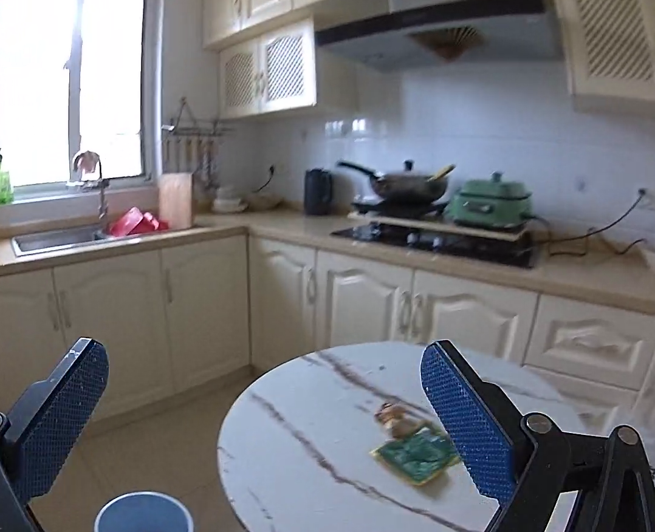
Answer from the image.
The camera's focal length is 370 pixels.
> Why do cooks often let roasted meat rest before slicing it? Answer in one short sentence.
Resting helps the meat hold on to more of its juices when it is cut.
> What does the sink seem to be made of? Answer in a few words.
Stainless steel
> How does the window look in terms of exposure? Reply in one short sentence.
The window is overexposed, so the view outside is mostly washed out to white.
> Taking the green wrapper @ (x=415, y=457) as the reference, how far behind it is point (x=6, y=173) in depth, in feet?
It's 2.4 feet farther away.
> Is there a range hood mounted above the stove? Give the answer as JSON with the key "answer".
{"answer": "yes"}
